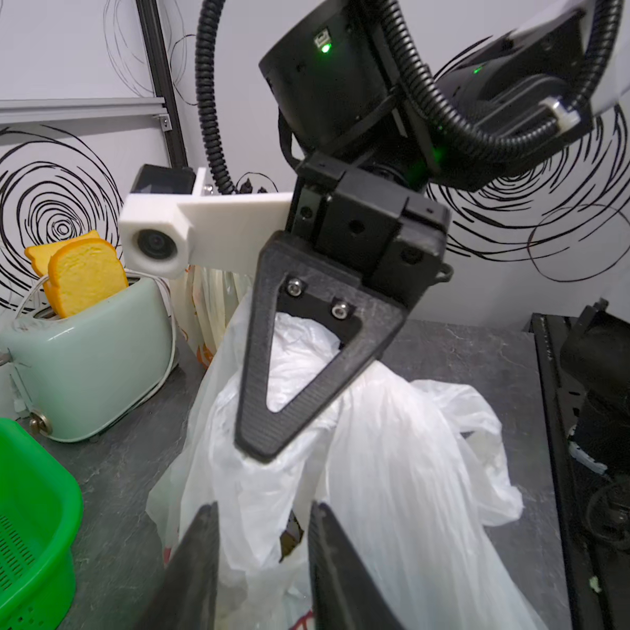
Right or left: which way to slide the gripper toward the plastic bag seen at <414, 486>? right
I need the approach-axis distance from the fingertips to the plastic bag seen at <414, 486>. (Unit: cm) approx. 1.7 cm
